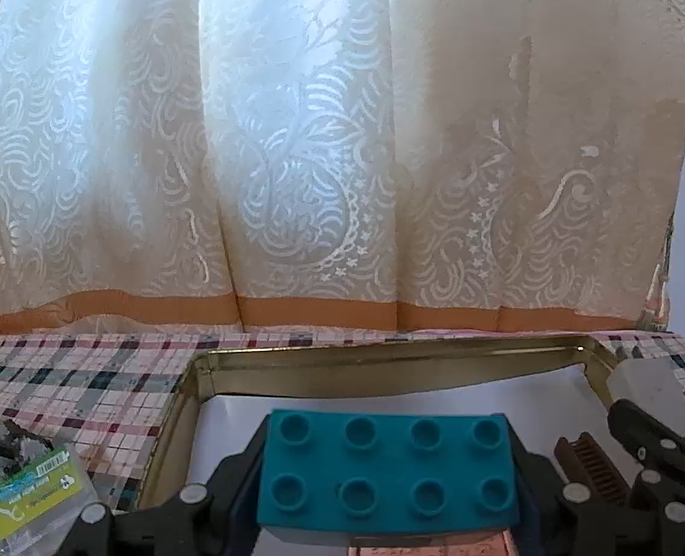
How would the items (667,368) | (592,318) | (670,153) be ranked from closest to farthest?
(667,368) < (670,153) < (592,318)

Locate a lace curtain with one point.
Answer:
[305,126]

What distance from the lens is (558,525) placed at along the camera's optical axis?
5.6 centimetres

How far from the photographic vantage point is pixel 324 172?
276 mm

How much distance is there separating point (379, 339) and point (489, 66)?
0.252 meters

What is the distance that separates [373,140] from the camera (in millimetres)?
265

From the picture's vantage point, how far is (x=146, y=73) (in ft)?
0.747

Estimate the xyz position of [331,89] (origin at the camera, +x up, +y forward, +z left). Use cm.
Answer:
(13.9, 24.6, 1.1)

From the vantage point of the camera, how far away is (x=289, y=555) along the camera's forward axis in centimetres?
13.0

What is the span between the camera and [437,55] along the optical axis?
252 millimetres

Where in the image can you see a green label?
[37, 503]

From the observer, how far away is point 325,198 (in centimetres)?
28.5

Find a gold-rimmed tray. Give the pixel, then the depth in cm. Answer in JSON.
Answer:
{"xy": [395, 352], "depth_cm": 23.2}

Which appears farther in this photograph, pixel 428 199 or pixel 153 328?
pixel 153 328

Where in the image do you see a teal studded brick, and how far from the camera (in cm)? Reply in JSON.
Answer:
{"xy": [389, 476], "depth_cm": 7.4}

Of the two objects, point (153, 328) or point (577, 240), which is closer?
point (577, 240)

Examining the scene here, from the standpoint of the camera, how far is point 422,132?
277 mm

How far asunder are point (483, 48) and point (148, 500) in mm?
355

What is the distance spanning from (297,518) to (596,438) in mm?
222

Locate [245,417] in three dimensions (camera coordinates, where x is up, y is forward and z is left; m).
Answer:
(-0.083, 0.208, 0.061)

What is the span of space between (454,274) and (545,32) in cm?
23.5

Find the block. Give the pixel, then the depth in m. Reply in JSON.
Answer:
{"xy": [650, 395], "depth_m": 0.115}
